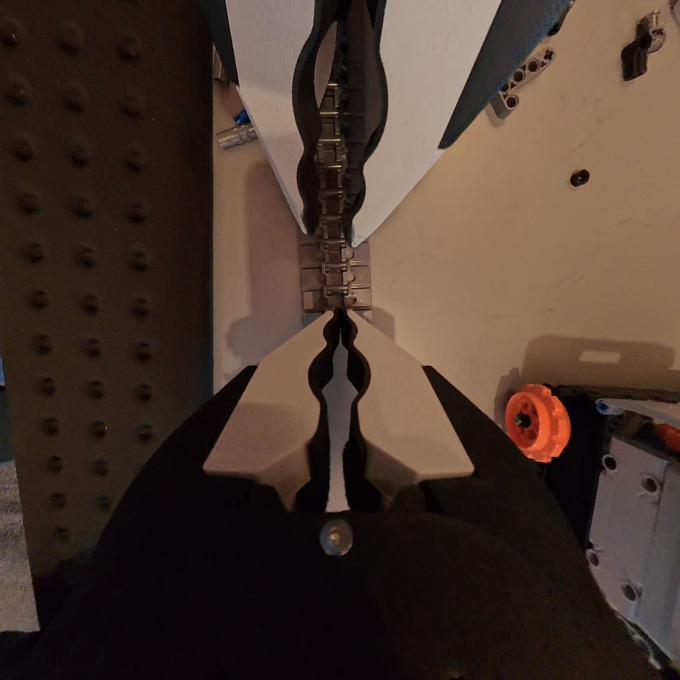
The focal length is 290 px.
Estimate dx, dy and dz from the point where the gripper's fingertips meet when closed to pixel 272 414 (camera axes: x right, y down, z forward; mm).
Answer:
(-19, 35, -75)

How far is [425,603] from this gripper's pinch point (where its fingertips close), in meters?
0.123

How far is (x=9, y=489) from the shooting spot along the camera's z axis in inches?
39.52

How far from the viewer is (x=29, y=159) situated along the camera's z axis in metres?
0.125

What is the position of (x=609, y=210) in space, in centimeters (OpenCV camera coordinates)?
(15.0, -7.2, 15.9)

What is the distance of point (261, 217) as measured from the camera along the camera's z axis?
0.153 m

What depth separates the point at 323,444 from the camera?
0.075 m

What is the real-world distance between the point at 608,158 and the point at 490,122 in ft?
0.224

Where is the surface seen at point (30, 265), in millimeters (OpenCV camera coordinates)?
(-144, -35, 133)

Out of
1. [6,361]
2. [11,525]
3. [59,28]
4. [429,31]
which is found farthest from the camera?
[11,525]

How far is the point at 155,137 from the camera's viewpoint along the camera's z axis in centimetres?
12.6

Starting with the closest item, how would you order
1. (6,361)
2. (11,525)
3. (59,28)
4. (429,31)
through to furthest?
(429,31) → (59,28) → (6,361) → (11,525)

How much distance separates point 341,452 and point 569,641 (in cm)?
14.4

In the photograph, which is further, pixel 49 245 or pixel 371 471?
pixel 49 245

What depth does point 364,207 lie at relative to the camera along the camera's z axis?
11.6 cm

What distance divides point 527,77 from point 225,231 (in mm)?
168

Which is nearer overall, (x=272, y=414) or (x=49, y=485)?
(x=272, y=414)

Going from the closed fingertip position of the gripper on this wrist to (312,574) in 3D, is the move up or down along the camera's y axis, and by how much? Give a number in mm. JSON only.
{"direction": "down", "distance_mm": 52}

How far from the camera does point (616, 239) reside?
161 mm

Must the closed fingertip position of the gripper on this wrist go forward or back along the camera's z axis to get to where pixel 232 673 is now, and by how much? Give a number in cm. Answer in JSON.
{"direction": "back", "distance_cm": 11.6}

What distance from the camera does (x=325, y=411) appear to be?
0.079 metres

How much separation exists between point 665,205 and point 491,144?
10.6 centimetres

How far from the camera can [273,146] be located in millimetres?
104

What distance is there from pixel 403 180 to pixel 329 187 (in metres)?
0.059

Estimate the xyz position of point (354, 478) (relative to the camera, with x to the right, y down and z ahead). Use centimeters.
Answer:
(0.9, 8.7, 17.9)

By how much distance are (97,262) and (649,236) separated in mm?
291

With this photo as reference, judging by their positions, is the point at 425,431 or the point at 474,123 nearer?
the point at 425,431
